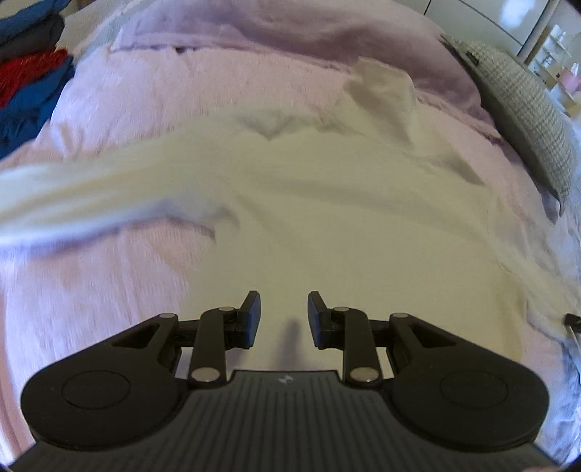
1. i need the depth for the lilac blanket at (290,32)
34.5 cm
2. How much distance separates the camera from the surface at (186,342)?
8.9 cm
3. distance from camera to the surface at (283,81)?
33.7 cm
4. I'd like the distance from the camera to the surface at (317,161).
28.2 cm
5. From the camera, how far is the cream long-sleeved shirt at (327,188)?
26.8 cm
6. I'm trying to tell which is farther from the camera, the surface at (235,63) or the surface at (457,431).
the surface at (235,63)
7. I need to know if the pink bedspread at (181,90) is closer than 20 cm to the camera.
no
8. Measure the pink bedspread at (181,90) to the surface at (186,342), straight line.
33.3 cm
